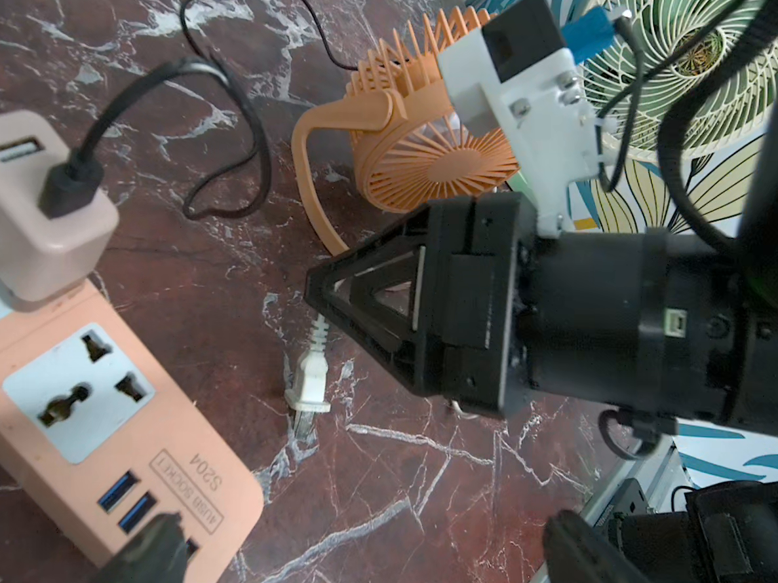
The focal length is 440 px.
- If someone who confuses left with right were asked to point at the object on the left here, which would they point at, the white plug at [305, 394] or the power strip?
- The white plug.
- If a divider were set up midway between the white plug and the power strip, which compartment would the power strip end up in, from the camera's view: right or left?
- Left.
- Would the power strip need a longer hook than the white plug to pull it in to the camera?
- No.
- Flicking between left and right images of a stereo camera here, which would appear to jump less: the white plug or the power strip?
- The white plug.
